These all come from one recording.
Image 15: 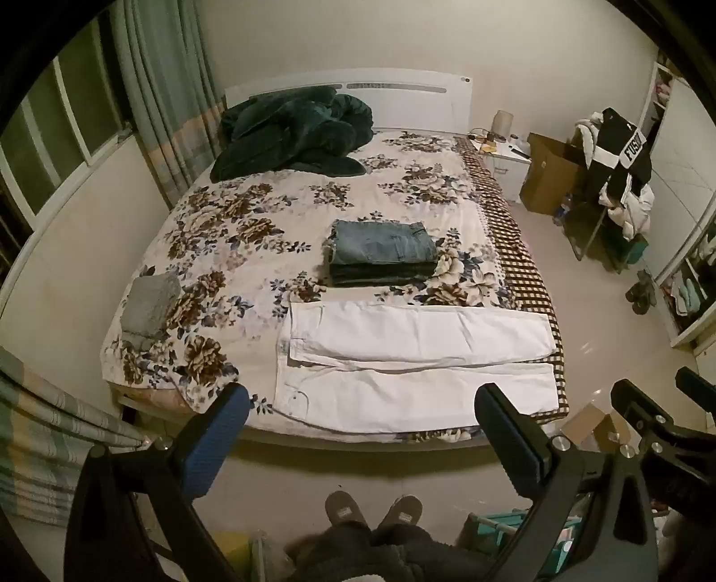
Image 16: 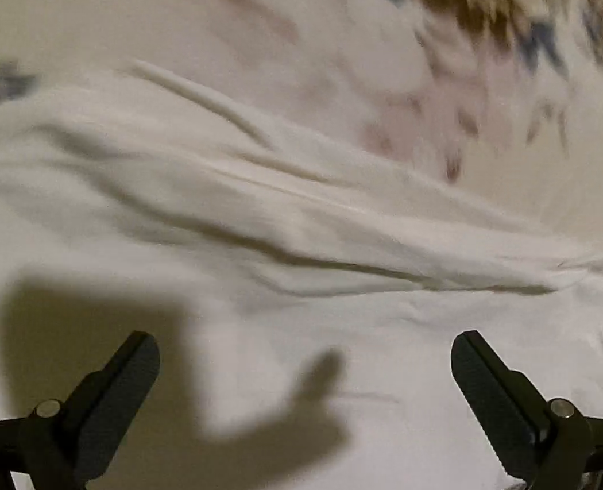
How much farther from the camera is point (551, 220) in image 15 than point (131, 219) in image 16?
169.8cm
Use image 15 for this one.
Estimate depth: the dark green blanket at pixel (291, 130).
approx. 116.0cm
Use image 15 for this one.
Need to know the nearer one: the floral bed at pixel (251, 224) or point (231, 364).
point (231, 364)
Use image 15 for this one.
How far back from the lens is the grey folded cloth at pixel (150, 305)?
approx. 76.6cm
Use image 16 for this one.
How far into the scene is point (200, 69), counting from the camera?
approx. 15.3cm
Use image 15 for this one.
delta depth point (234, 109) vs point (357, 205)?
approx. 36.7cm
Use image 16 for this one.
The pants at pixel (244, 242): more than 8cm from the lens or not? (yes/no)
yes
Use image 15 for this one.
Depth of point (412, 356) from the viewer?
approx. 74.5cm
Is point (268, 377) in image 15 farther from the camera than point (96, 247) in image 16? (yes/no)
yes
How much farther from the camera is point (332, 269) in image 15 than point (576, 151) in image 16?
64.1cm
